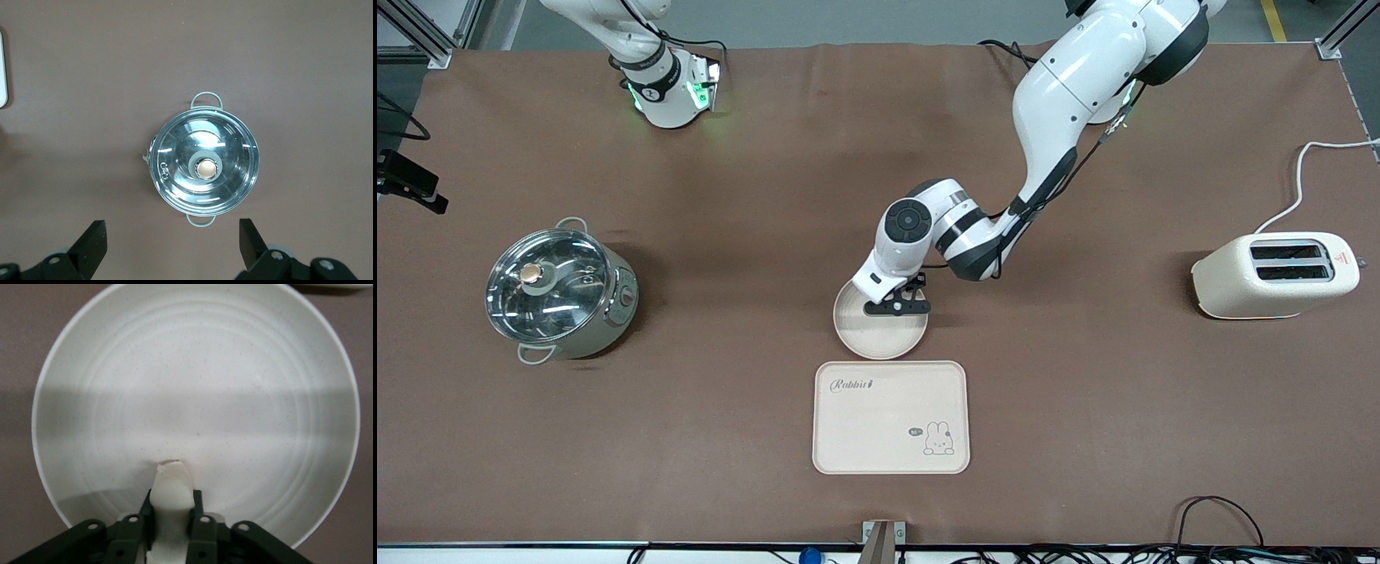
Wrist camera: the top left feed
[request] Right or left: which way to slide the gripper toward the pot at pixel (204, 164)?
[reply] right
